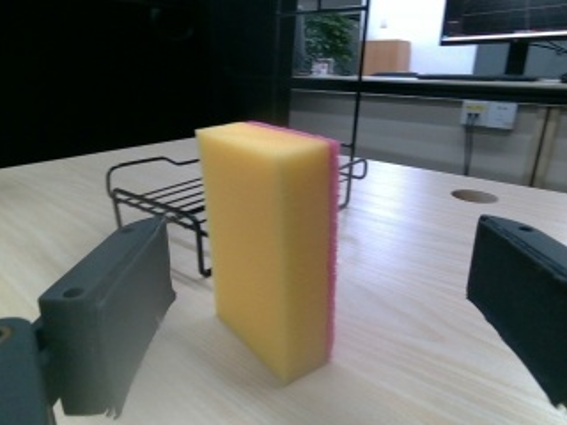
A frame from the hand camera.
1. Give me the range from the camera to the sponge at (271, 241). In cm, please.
15.4 cm
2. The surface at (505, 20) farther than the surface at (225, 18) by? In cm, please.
33.0 cm
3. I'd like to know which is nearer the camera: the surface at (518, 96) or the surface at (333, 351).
the surface at (333, 351)
